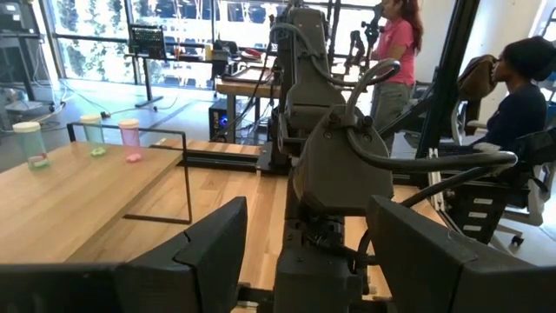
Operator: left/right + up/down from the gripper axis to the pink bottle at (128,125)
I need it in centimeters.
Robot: Left 23.4 centimeters / down 3.8 centimeters
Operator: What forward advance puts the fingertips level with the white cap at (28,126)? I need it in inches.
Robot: 10.3 inches
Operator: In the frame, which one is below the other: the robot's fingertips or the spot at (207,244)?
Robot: The spot at (207,244)
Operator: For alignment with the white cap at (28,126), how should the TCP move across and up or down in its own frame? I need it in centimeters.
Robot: Left 34.3 centimeters / down 2.9 centimeters
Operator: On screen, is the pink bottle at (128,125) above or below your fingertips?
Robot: Above
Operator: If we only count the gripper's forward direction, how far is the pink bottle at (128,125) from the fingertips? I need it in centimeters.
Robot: 30.4 centimeters
